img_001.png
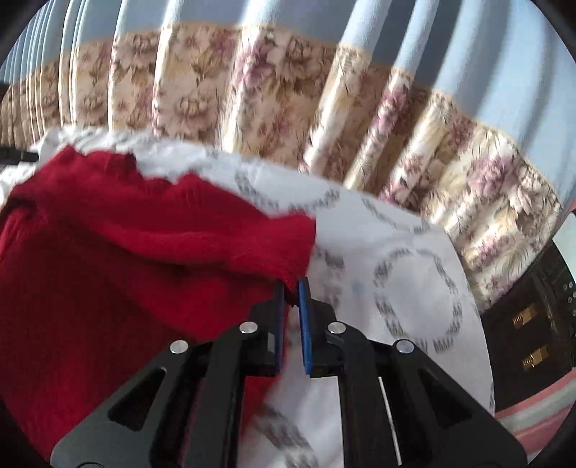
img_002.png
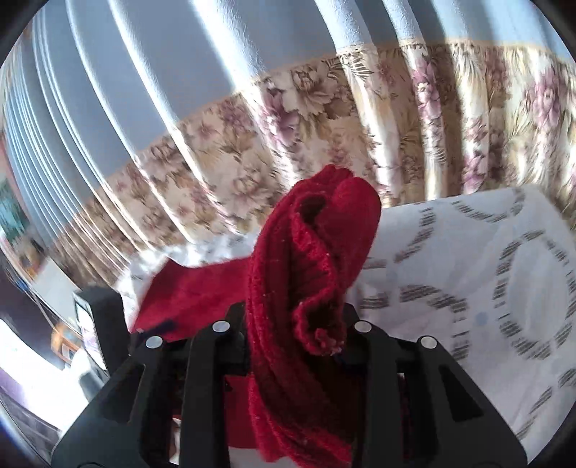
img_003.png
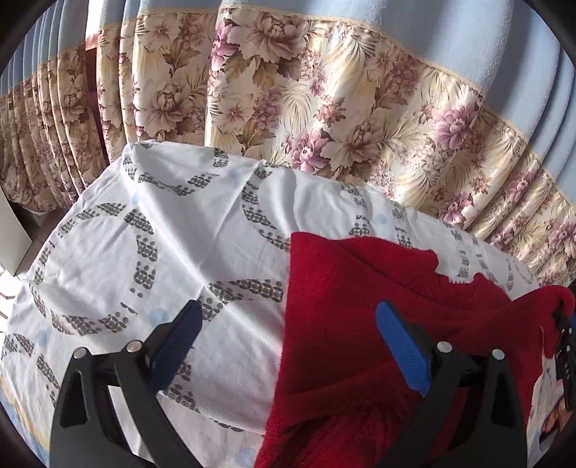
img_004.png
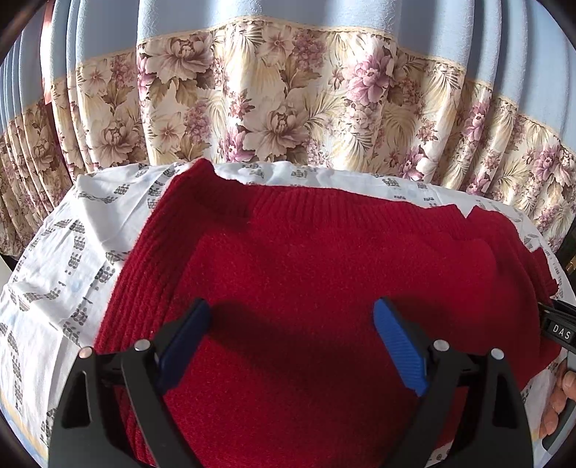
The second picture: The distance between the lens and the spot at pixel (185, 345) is 2.8 inches.
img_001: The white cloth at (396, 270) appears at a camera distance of 9.8 inches.
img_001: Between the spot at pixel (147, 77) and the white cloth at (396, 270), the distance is 31.4 inches.
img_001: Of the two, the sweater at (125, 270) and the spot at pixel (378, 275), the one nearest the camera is the sweater at (125, 270).
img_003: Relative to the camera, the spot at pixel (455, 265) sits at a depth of 9.9 inches.
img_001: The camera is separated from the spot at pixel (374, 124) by 16.0 inches.
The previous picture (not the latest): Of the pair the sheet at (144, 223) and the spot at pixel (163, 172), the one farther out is the spot at pixel (163, 172).
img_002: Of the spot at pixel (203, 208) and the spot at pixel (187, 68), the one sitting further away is the spot at pixel (203, 208).
